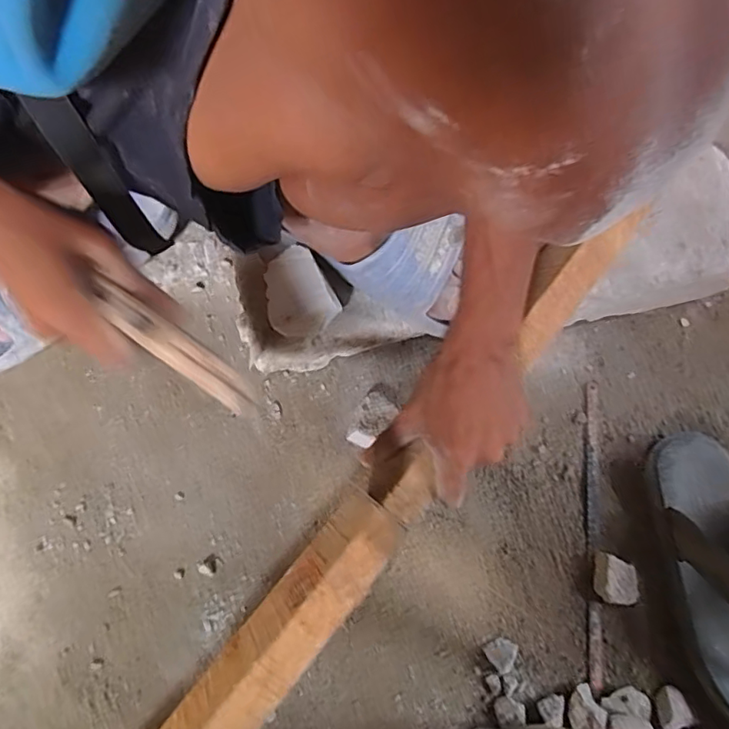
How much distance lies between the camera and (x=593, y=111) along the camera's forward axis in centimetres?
10.9

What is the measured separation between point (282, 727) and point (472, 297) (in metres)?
0.39

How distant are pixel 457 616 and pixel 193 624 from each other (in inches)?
9.38

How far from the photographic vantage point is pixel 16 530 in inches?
20.14

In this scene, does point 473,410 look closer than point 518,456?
Yes

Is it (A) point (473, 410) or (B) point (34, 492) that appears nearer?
(A) point (473, 410)

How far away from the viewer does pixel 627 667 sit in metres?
0.48

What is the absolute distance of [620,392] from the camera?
0.57 meters

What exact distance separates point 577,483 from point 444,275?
0.25 metres

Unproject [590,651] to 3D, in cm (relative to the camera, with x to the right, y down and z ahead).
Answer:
(20.4, 25.9, 48.5)

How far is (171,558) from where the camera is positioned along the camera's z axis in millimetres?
506

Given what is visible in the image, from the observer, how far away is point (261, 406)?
55.7 centimetres

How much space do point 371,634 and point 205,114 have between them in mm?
434

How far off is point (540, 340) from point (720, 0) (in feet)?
1.19

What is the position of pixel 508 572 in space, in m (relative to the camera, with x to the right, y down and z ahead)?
(0.135, 0.195, 0.504)

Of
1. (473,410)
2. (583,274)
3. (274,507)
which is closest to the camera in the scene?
(473,410)

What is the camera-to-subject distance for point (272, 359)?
502 mm

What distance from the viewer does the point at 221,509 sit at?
52.3 centimetres

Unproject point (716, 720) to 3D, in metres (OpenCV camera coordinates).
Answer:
(0.293, 0.296, 0.448)

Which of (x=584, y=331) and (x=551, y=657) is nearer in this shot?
(x=551, y=657)

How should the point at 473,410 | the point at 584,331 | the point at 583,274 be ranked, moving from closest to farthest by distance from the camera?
the point at 473,410, the point at 583,274, the point at 584,331

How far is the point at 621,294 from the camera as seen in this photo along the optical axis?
53.3 cm

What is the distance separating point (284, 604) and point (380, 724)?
15.8 cm
